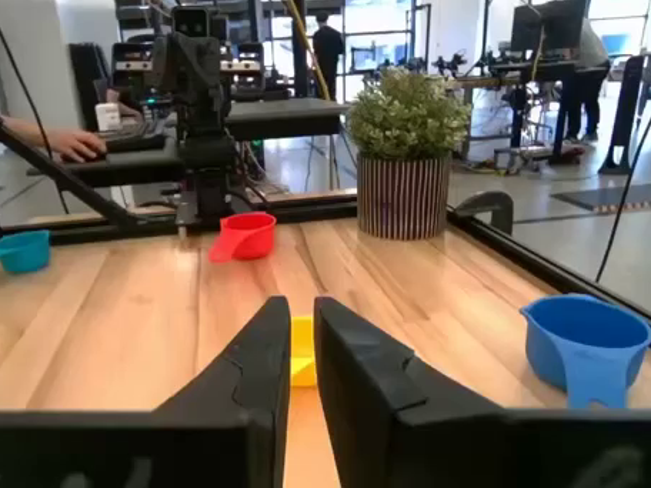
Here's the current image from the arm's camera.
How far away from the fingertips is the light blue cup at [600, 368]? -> 301 millimeters
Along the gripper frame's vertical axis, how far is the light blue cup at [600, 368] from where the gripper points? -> 136 millimeters down
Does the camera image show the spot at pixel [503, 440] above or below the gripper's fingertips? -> below
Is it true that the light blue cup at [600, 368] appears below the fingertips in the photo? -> yes
